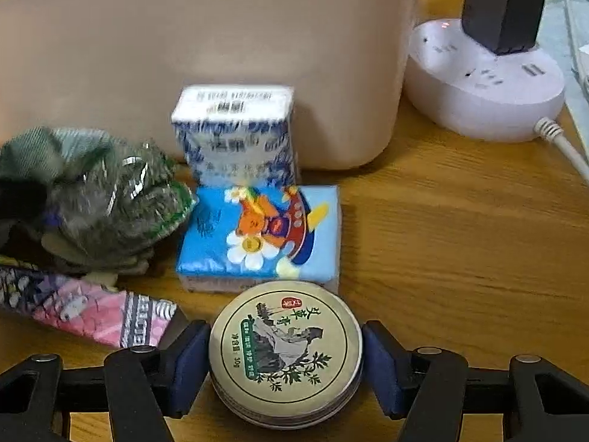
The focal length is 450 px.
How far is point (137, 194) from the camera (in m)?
0.18
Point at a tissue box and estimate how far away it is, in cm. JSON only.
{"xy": [246, 236], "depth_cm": 18.7}
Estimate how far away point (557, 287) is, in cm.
18.7
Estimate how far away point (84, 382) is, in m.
0.09
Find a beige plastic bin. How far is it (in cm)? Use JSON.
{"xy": [88, 24], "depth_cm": 16.8}
